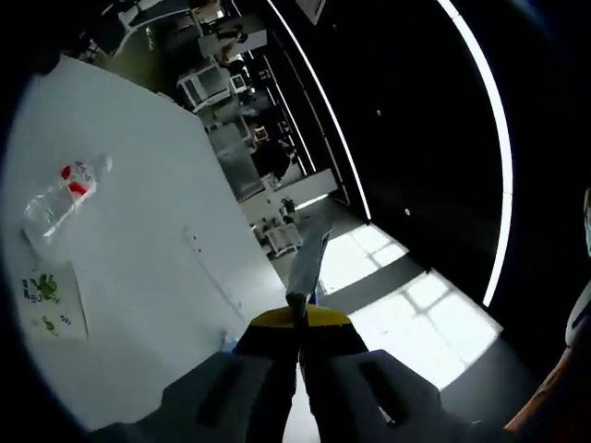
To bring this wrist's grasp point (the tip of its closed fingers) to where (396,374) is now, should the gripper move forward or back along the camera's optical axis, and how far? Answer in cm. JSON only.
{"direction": "back", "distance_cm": 8.0}

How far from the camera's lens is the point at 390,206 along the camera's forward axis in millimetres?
3576

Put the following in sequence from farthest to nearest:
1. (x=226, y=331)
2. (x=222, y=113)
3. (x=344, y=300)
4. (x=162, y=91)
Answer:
1. (x=222, y=113)
2. (x=344, y=300)
3. (x=162, y=91)
4. (x=226, y=331)

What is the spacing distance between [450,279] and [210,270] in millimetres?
3269

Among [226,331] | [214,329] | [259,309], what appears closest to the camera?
[214,329]

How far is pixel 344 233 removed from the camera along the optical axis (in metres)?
4.902

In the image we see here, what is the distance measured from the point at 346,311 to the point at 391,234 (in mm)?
2124

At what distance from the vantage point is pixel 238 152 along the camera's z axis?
3.288 ft

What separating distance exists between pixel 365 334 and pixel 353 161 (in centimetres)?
340.0

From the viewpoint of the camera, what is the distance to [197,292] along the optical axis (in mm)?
343

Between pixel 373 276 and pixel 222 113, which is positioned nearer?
pixel 373 276

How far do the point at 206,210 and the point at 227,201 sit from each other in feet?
0.863

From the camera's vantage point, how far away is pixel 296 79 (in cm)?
382.2

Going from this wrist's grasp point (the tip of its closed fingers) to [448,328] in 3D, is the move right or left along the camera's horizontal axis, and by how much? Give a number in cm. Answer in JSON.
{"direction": "right", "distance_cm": 189.0}

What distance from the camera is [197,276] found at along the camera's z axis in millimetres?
369

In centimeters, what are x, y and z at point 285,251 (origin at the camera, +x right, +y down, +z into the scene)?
(-27.5, 57.9, 345.9)

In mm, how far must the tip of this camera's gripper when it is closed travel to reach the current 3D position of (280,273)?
3537

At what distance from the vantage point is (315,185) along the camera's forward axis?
5621 millimetres

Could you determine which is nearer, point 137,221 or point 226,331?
point 137,221

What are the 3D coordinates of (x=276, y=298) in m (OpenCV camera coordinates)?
(-0.119, 0.385, 0.886)

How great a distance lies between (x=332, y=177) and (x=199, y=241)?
5472 mm

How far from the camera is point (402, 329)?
2.040 meters

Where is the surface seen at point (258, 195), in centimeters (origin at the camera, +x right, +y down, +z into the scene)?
(-69.8, -38.8, 310.2)

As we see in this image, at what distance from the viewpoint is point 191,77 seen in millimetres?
1542

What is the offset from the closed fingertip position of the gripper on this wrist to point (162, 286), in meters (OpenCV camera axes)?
(-0.228, 0.062, 0.127)

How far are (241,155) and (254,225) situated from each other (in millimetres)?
2478

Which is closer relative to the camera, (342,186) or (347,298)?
(347,298)
